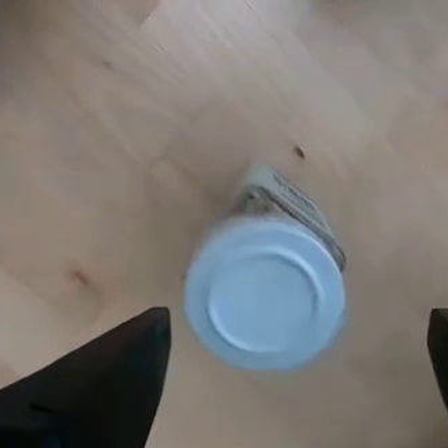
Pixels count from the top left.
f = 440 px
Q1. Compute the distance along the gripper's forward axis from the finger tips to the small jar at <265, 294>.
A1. Around 1 cm forward.

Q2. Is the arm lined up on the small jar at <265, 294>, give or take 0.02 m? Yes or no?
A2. Yes.

